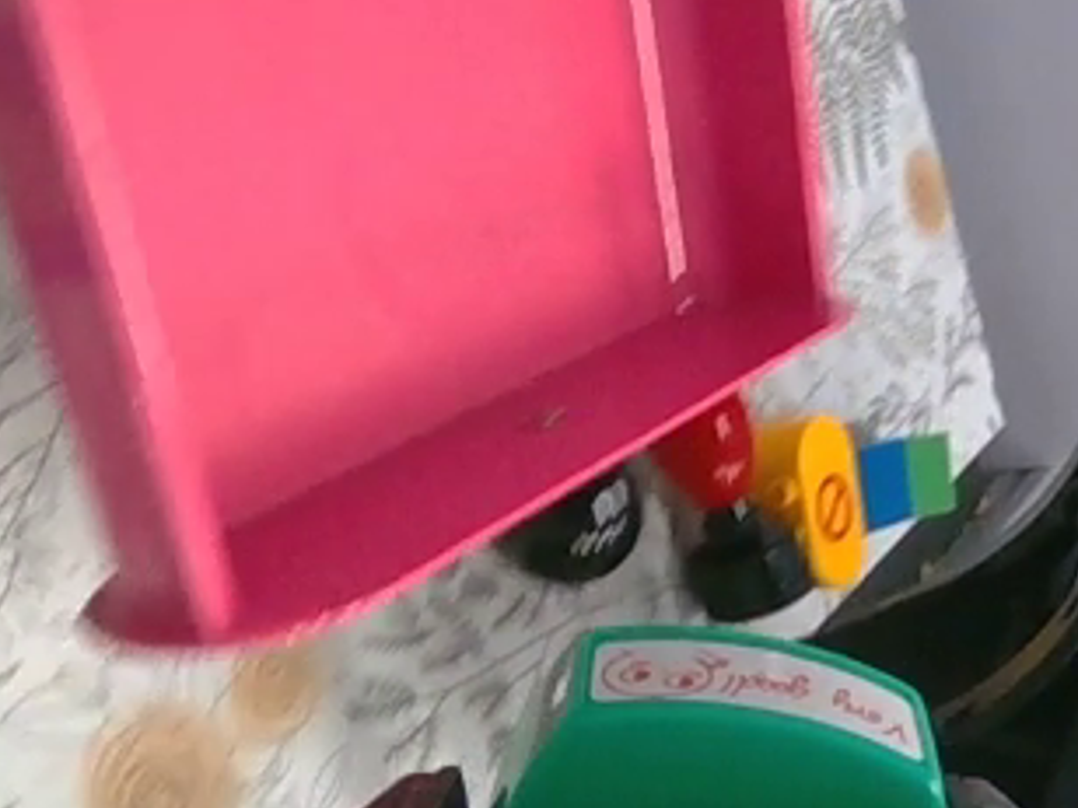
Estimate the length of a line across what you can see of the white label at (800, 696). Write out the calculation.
True span ≈ 2.9 cm
Opposite edges: (598, 658), (918, 719)
Span in pixels = √((918 - 598)² + (719 - 658)²) = 326 px
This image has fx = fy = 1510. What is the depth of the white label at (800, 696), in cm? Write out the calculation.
Distance from the camera = focal length × true span / span in pixels = 1510 × 2.9 / 326 = 13.4 cm
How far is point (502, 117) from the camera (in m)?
0.263
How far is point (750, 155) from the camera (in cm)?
30.7
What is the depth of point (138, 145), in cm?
20.4
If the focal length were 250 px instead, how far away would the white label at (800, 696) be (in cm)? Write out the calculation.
Distance from the camera = focal length × true span / span in pixels = 250 × 2.9 / 326 = 2.2 cm
